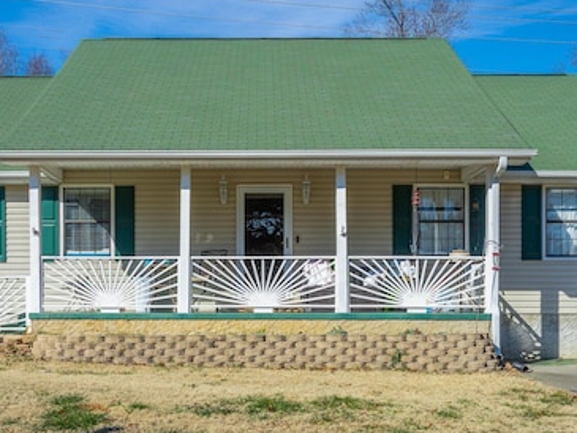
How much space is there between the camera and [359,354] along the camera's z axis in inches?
429

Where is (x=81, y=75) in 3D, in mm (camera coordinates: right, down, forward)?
(-3672, -2508, 14157)

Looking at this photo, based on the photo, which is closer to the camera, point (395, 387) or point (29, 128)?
point (395, 387)

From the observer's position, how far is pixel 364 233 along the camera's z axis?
13.1 meters

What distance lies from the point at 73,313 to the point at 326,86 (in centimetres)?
579

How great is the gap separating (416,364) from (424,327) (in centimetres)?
54

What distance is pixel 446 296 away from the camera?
1146 cm

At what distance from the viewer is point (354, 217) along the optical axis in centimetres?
1312

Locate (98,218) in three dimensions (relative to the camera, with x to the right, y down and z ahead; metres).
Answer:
(-3.12, 0.04, 13.10)

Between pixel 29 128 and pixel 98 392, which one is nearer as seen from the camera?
pixel 98 392

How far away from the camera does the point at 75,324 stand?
36.7ft

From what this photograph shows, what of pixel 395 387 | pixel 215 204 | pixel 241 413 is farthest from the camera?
pixel 215 204

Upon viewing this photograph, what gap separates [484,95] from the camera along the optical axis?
13220mm

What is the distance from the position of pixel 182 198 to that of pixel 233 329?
6.52ft

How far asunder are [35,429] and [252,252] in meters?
6.90

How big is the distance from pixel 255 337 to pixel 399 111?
428 cm

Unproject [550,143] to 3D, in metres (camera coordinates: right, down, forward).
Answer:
(4.31, -1.21, 13.51)

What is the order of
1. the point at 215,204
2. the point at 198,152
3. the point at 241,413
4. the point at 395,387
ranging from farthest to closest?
the point at 215,204
the point at 198,152
the point at 395,387
the point at 241,413

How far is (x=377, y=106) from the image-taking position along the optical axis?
12844 millimetres

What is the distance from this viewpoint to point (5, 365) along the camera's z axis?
10359 millimetres

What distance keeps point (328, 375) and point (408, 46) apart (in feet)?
26.3

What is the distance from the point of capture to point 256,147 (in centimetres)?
1125

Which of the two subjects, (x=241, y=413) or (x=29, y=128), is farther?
(x=29, y=128)
